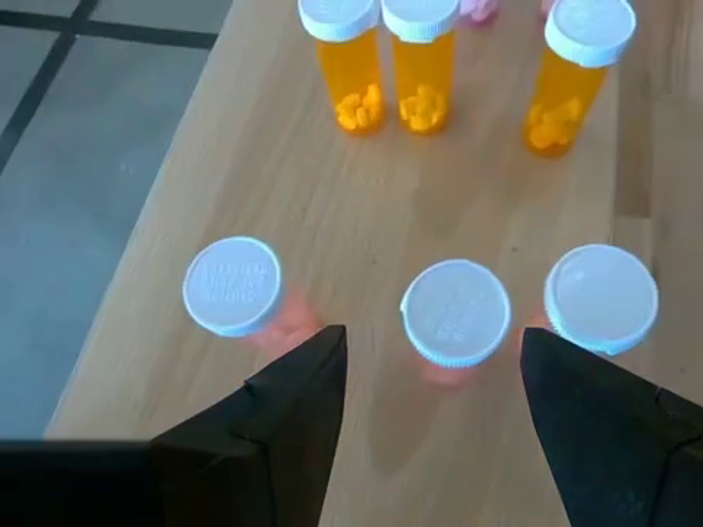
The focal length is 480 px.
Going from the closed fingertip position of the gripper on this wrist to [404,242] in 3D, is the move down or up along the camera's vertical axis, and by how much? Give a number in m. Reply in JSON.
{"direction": "up", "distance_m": 0.028}

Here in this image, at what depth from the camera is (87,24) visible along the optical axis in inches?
67.87

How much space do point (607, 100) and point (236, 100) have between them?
0.17 metres

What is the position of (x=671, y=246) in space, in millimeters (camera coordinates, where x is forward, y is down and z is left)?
(312, -12, -226)

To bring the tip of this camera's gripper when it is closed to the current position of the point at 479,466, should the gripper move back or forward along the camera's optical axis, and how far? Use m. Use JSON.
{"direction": "forward", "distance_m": 0.045}

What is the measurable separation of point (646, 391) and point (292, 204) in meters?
0.15

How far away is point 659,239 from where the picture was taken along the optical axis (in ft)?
1.04

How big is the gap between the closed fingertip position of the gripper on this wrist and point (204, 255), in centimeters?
6.7

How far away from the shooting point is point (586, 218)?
17.8 centimetres

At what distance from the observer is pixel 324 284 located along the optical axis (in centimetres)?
18.5

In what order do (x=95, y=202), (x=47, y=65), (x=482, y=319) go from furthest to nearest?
(x=47, y=65), (x=95, y=202), (x=482, y=319)

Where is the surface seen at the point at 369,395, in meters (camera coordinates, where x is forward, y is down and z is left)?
(0.167, 0.047, -0.007)

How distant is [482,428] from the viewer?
0.516ft

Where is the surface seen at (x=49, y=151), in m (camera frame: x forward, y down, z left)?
(1.535, -0.341, 0.914)

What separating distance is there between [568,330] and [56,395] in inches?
55.71

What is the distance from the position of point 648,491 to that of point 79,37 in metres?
2.06

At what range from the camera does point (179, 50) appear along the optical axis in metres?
1.62

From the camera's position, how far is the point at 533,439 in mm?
153

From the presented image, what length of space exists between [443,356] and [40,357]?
145.1cm

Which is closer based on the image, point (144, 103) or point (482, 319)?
point (482, 319)

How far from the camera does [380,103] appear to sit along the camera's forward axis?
0.20 meters

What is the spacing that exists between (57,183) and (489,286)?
165.4 centimetres

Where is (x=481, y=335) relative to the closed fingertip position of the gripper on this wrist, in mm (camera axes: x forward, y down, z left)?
(3, -3, -10)

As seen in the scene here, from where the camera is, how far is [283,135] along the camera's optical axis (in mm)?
214

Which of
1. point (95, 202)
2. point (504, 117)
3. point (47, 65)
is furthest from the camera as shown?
point (47, 65)

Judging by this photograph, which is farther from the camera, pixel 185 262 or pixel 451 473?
pixel 185 262
